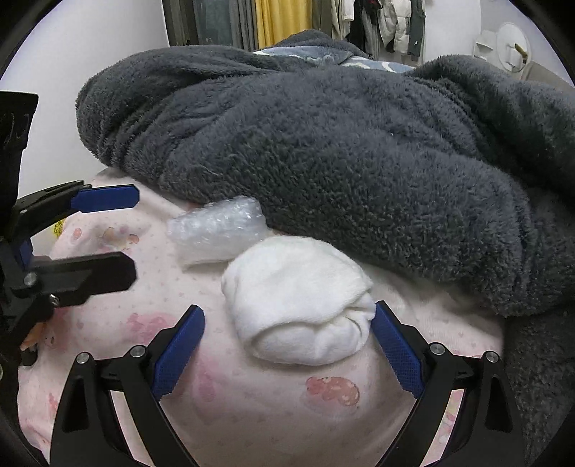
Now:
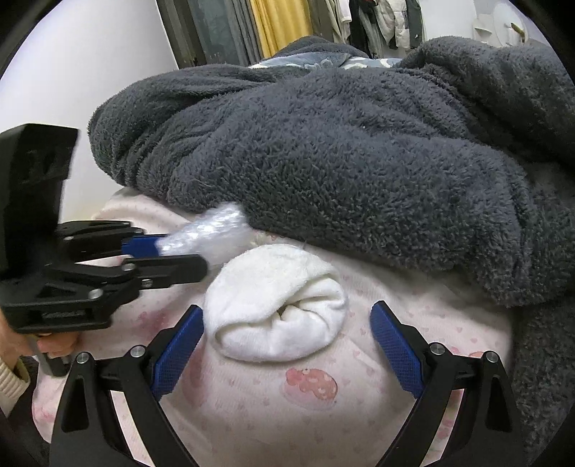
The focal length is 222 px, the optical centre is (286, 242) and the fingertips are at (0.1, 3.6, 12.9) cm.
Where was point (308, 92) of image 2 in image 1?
[334, 88]
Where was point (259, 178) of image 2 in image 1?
[280, 172]
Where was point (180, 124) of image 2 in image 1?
[181, 103]
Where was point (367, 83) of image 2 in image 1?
[392, 89]
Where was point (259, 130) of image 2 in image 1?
[284, 120]
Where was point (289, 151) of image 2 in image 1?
[321, 148]
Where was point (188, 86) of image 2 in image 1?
[193, 64]
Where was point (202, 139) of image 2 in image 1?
[206, 122]
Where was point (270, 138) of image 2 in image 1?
[298, 130]
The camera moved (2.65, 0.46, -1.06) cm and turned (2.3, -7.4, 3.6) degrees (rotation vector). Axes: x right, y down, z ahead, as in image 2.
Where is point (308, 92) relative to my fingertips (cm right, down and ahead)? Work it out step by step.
In image 1: (334, 88)
Lens distortion: too large to triangulate
Estimated depth ≈ 13.4 cm
Right of the camera ≈ 1.6 cm
Down from the camera ≈ -10.9 cm
Offset = (right, down, depth) − fingertips = (1.6, -10.9, 13.4) − (0.1, 3.6, 12.9) = (1.5, -14.5, 0.5) cm
Between the fingers? no
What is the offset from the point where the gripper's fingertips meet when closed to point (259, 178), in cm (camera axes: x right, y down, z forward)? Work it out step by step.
In image 1: (280, 172)
Lens distortion: small
Without the rotation = (280, 172) rotated by (-2.3, 7.4, -3.6) degrees = (305, 181)
Shift in x = 305 − 259 = 46 px
Pixels from centre = 305 − 286 = 19 px
Depth = (focal length × move right − pixels from centre × move ahead) ÷ shift = (222 × 2.65 − 19 × (-1.06)) ÷ 46 = (588.3 − (-20.14)) ÷ 46 = 608.44 ÷ 46 = 13.2 cm
Right of the camera = (x − centre x) × depth ÷ focal length = (259 − 286) × 13.2 ÷ 222 = -1.6 cm
Down from the camera = (y − centre y) × depth ÷ focal length = (178 − 242) × 13.2 ÷ 222 = -3.8 cm
Offset = (right, down, depth) − fingertips = (-1.6, -3.8, 13.2) − (0.1, 3.6, 12.9) = (-1.7, -7.4, 0.3) cm
Between the fingers? no
